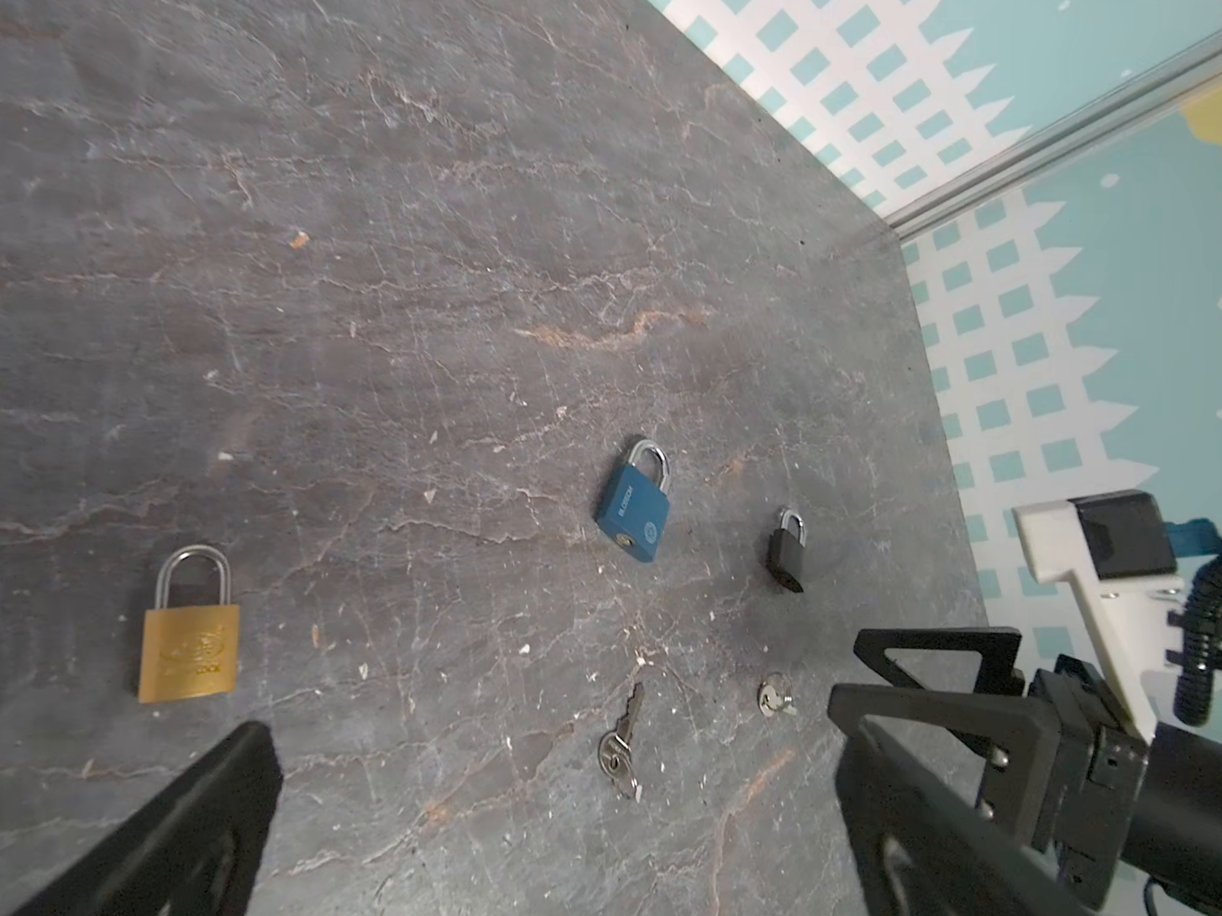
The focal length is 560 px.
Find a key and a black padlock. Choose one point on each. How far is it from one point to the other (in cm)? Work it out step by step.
Key: at (620, 738), depth ≈ 26.7 cm
Black padlock: at (788, 546), depth ≈ 38.1 cm
Gap across the image ≈ 14.2 cm
Depth gap = 38.1 - 26.7 = 11.4 cm
Total distance = √(gap across the image² + depth gap²) = √(14.2² + 11.4²) = 18.2 cm
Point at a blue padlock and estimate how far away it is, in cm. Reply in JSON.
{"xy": [631, 518], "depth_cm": 29.0}
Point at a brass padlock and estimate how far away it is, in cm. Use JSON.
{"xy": [188, 636], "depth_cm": 16.8}
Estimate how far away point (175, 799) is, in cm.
7.4
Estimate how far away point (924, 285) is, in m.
0.763
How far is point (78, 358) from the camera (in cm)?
17.8
